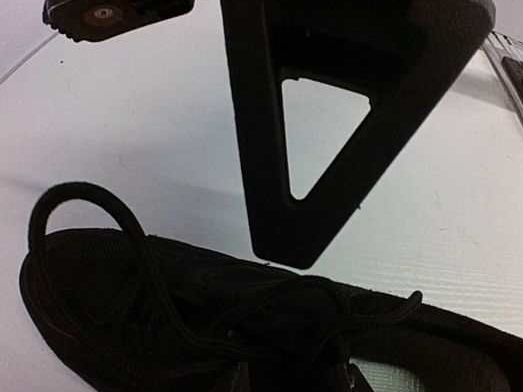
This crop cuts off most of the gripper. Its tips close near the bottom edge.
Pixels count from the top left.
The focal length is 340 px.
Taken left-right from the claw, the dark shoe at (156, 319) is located 55 millimeters left.
